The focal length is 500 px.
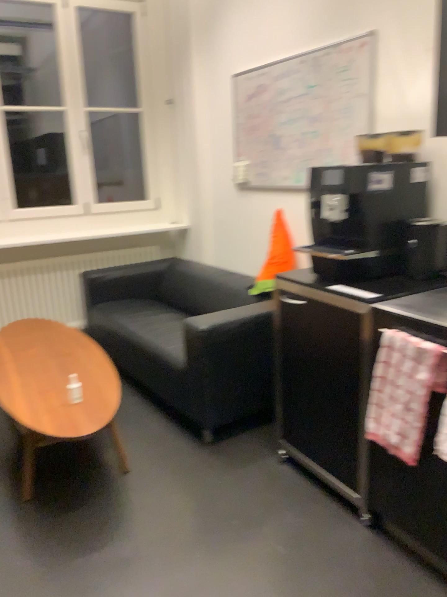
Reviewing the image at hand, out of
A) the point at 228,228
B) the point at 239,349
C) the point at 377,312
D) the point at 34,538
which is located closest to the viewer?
the point at 377,312

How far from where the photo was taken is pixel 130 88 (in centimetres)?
407

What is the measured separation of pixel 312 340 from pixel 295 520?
71 cm

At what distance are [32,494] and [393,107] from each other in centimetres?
232

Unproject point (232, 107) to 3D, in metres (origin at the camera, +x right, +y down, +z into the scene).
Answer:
(0.07, -1.19, 3.23)

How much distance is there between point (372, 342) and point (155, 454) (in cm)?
129

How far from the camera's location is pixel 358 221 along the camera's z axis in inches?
78.8

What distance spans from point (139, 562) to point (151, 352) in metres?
1.06

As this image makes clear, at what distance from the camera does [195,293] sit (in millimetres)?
3385

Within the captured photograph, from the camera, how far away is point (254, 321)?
2301 millimetres

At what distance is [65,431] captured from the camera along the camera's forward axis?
2004 mm

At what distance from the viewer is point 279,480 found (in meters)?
2.22

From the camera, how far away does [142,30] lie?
12.4ft

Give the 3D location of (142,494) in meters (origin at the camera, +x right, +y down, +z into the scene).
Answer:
(-0.35, 0.88, 2.16)

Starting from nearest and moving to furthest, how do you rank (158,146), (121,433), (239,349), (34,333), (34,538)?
(34,538)
(239,349)
(121,433)
(34,333)
(158,146)

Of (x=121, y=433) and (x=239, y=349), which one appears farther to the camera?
(x=121, y=433)

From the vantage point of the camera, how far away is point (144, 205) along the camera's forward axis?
4.25m

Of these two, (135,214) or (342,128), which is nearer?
(342,128)

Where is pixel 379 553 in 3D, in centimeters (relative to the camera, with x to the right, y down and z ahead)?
(57, 94, 180)

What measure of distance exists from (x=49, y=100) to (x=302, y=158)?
220 cm

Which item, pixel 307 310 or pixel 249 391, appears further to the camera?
pixel 249 391

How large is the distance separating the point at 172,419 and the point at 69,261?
5.56 ft

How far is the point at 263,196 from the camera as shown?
10.8 feet
